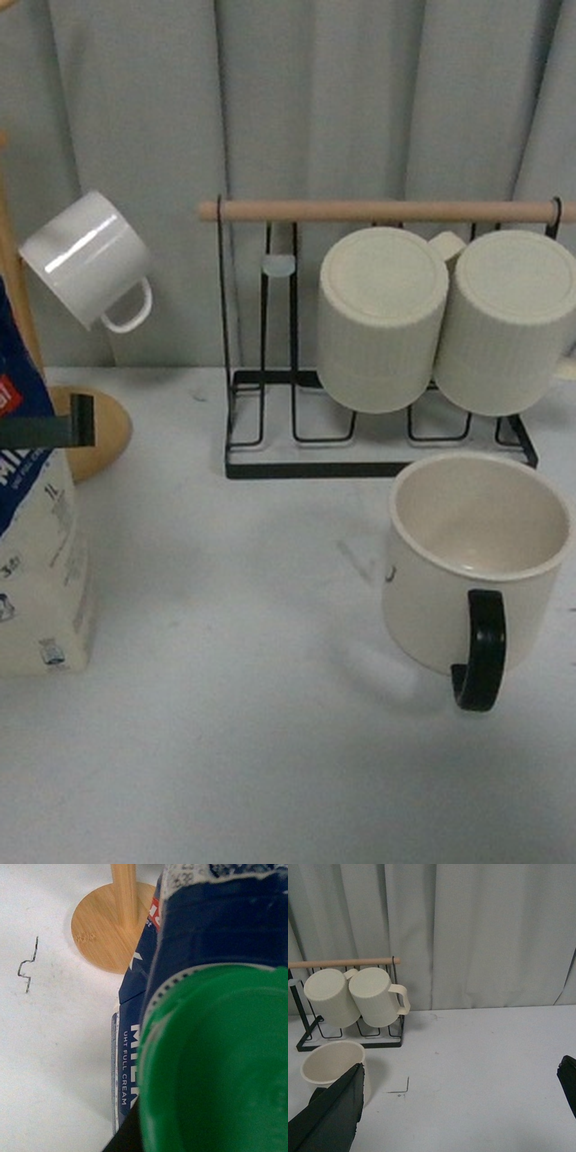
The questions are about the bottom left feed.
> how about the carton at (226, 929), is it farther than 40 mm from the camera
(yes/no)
yes
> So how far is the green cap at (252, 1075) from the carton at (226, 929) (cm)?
3.8 cm
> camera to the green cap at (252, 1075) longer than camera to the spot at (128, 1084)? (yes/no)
no
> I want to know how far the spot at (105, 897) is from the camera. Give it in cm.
30.4 cm
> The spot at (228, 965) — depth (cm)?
6.4 cm
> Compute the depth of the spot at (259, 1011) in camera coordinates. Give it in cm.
6.4 cm
